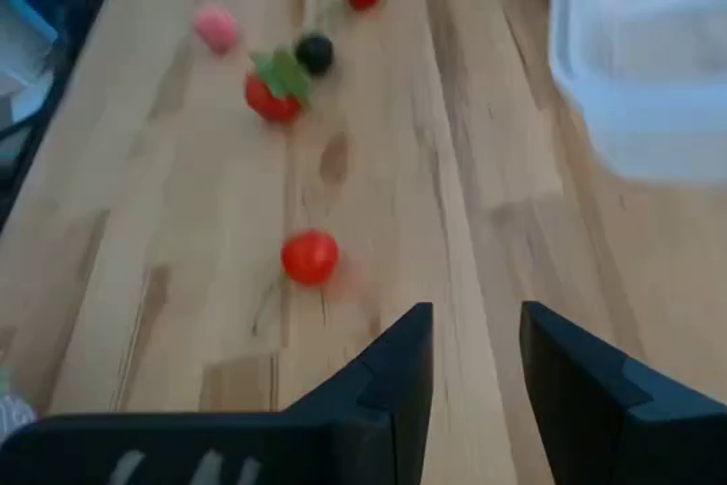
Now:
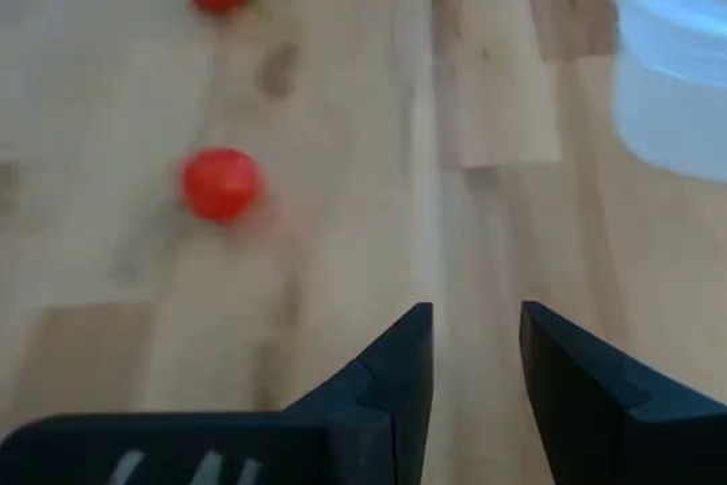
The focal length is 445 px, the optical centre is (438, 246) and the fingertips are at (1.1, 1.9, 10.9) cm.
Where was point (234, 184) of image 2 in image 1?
[320, 255]
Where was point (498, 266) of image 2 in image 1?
[524, 285]
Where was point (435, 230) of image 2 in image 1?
[471, 265]
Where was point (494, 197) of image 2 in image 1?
[513, 229]
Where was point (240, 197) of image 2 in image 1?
[325, 264]
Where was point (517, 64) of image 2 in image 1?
[518, 117]
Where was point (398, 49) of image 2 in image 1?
[421, 123]
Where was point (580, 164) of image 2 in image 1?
[578, 189]
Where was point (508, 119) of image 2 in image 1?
[516, 163]
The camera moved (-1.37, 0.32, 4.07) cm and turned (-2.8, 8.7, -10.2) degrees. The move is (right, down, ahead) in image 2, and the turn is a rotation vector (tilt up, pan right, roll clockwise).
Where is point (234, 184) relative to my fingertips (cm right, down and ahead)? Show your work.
Match in image 1: (320, 255)
Lens distortion: small
Without the rotation = (320, 255) rotated by (2.8, -8.7, 10.2) degrees = (246, 205)
Parallax in y = 205 - 184 = 21 px
Pixels from centre = 205 - 246 = -41 px
Depth = (focal length × move down - pixels from centre × move ahead) / parallax = (445 × 0.32 - (-41) × 4.07) / 21 = (142.4 - (-166.87)) / 21 = 309.27 / 21 = 14.7 cm
Right of the camera = (x - centre x) × depth / focal length = (234 - 438) × 14.7 / 445 = -6.7 cm
Down from the camera = (y - centre y) × depth / focal length = (184 - 246) × 14.7 / 445 = -2.0 cm
From the fingertips = (right, down, depth) - fingertips = (-6.7, -2.0, 14.7) - (1.1, 1.9, 10.9) = (-7.8, -3.9, 3.8) cm
Would closing now pinch that exact spot? no
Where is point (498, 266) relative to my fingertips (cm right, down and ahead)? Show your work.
Match in image 1: (524, 285)
Lens distortion: small
Without the rotation = (524, 285) rotated by (2.8, -8.7, 10.2) degrees = (449, 271)
Parallax in x = 449 - 498 = -49 px
Pixels from centre = 449 - 438 = 11 px
Depth = (focal length × move right - pixels from centre × move ahead) / parallax = (445 × (-1.37) - 11 × 4.07) / (-49) = (-609.65 - 44.77) / (-49) = -654.42 / (-49) = 13.4 cm
Right of the camera = (x - centre x) × depth / focal length = (498 - 438) × 13.4 / 445 = 1.8 cm
Down from the camera = (y - centre y) × depth / focal length = (266 - 246) × 13.4 / 445 = 0.6 cm
From the fingertips = (right, down, depth) - fingertips = (1.8, 0.6, 13.4) - (1.1, 1.9, 10.9) = (0.7, -1.3, 2.5) cm
Would closing now pinch that exact spot? no
